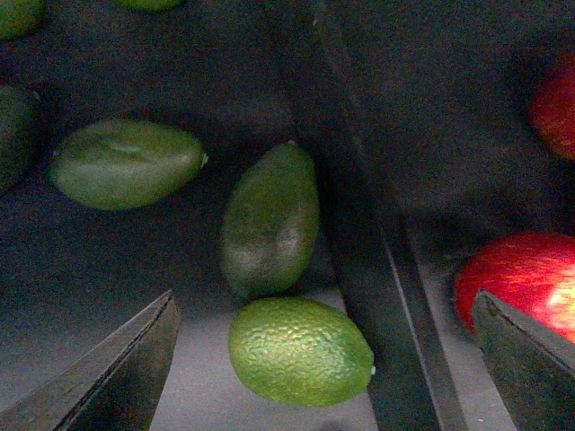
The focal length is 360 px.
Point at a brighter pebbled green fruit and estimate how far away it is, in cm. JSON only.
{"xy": [302, 350], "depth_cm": 17.7}
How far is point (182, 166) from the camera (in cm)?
21.4
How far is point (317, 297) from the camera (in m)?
0.23
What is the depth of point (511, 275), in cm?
17.7
